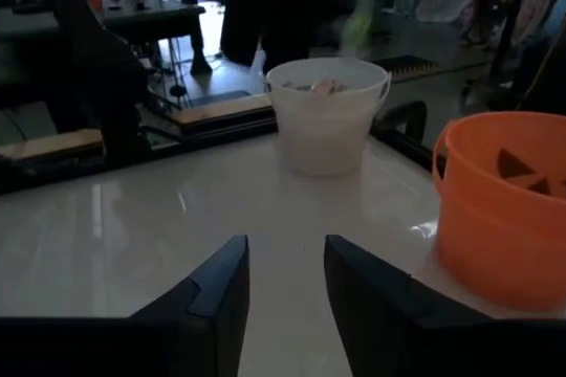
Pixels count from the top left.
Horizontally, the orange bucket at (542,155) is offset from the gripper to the right.
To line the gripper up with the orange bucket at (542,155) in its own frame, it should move 247mm right and 22mm down.
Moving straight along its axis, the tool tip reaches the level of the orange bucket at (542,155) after 201mm.
